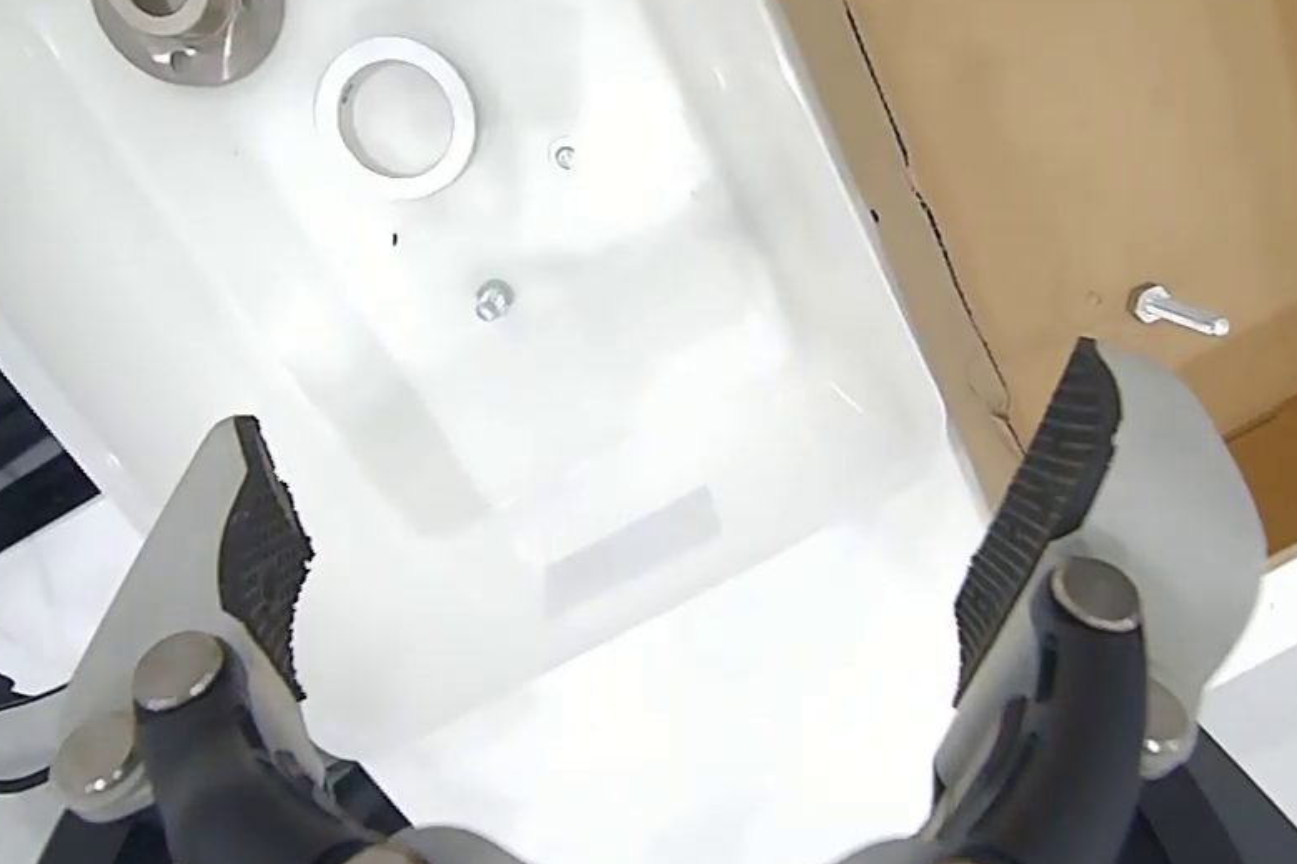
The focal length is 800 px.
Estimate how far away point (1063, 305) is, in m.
0.303
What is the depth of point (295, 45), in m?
0.255
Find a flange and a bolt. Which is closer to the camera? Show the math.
Flange: pixel (230, 9), depth ≈ 23.9 cm
Bolt: pixel (1176, 313), depth ≈ 29.3 cm
Comparison: 23.9 < 29.3
Closer: flange
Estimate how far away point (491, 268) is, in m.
0.283
